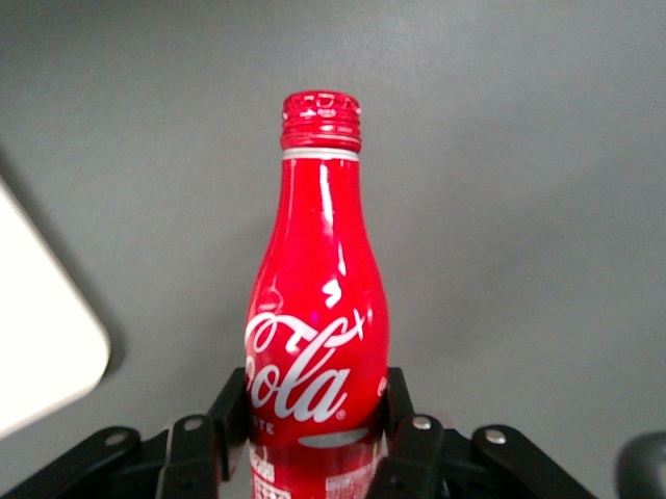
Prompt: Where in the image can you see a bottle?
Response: (316, 301)

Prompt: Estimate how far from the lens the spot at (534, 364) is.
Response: ~35.3 centimeters

